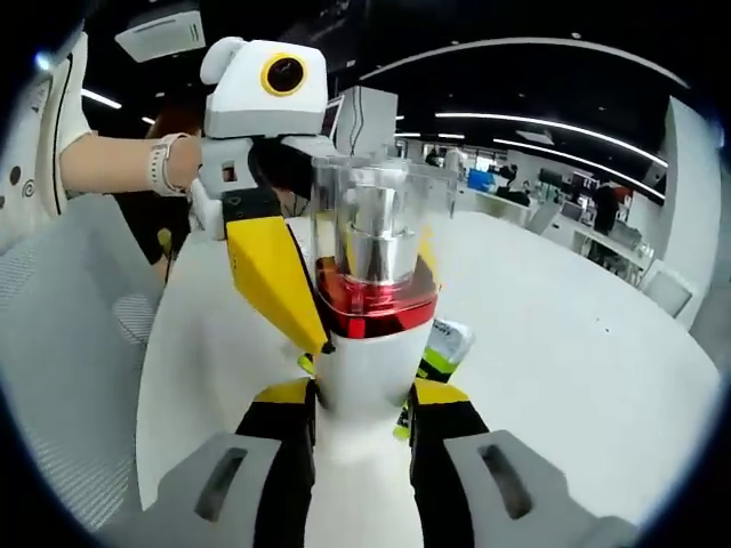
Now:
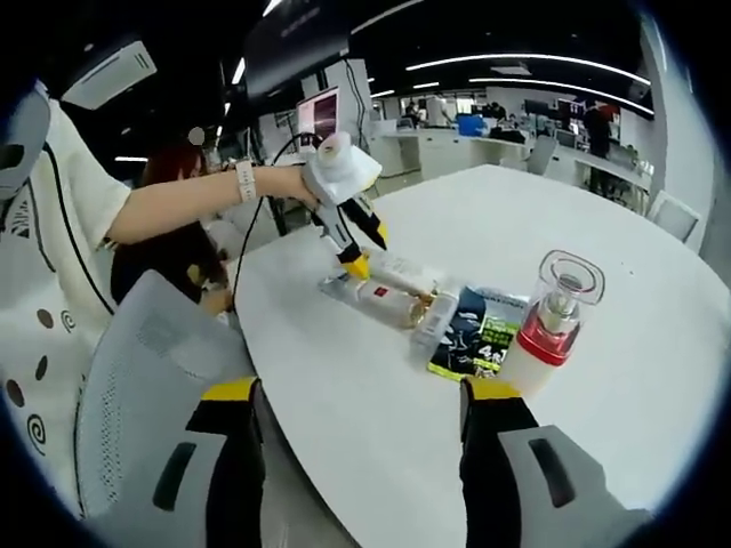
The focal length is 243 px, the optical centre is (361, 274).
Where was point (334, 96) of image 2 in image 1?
[336, 107]
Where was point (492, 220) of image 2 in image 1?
[456, 253]
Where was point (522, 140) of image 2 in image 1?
[527, 203]
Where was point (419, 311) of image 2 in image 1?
hidden
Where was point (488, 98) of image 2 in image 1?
[507, 161]
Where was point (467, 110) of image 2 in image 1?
[484, 168]
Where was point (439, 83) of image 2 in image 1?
[464, 137]
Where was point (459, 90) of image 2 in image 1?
[482, 148]
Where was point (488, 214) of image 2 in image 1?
[454, 247]
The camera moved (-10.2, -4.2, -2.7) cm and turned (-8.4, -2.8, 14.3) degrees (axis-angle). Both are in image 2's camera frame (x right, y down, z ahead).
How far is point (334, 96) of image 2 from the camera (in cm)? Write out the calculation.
In image 1: (336, 107)
Lens distortion: too large to triangulate
Estimated depth ~ 56.7 cm
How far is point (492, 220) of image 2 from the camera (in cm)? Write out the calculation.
In image 1: (456, 253)
Lens distortion: too large to triangulate
Estimated depth ~ 48.4 cm
